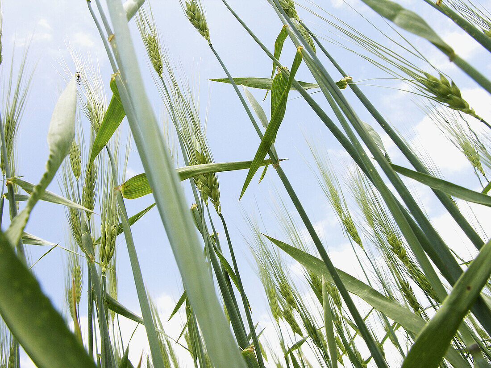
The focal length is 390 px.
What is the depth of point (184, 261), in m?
0.17
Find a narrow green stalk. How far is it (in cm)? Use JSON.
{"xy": [205, 227], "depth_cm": 43.1}
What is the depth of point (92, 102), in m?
0.56
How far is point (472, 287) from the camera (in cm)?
21.3
